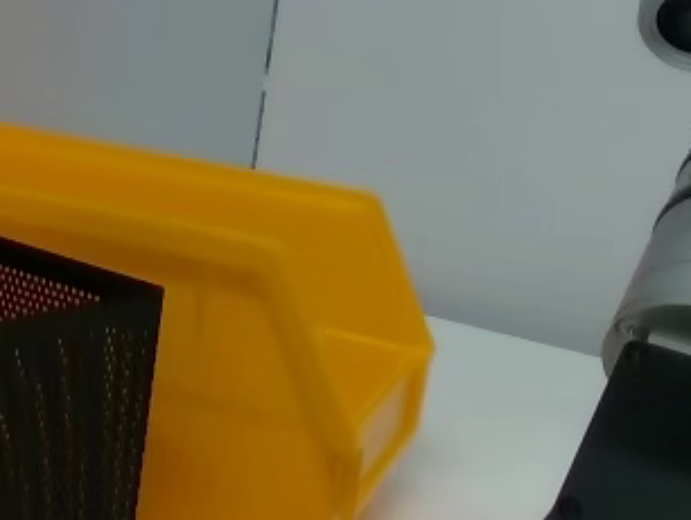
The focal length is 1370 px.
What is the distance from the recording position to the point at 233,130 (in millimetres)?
924

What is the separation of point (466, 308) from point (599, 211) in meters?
0.112

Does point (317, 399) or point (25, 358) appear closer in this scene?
point (25, 358)

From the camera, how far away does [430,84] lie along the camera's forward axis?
0.925 metres

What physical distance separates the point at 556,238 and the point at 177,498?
19.39 inches

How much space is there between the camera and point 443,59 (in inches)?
36.21

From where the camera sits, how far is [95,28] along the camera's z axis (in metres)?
0.737

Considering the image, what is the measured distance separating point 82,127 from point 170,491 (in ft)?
1.048

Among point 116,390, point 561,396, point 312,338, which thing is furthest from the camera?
point 561,396

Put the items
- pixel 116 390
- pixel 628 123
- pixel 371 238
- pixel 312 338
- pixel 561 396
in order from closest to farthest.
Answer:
1. pixel 116 390
2. pixel 312 338
3. pixel 371 238
4. pixel 561 396
5. pixel 628 123

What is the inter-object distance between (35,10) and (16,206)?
9.75 inches

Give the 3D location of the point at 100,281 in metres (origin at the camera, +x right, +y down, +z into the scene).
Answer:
(-0.075, 0.007, 0.420)

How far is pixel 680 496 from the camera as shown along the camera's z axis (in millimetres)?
292

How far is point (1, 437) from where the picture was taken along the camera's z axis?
36.3 centimetres

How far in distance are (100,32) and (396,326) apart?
27.2 cm

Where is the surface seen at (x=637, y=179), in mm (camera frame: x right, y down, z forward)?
(190, -52, 900)

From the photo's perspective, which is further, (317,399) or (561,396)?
(561,396)

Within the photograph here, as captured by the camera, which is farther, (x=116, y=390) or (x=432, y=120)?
(x=432, y=120)

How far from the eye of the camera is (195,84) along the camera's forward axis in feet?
2.815

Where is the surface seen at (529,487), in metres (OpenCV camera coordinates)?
(0.081, 0.101, 0.618)

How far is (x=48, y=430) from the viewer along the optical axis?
0.378 meters

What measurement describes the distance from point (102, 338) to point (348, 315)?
207 millimetres

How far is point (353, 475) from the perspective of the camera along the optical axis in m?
0.462
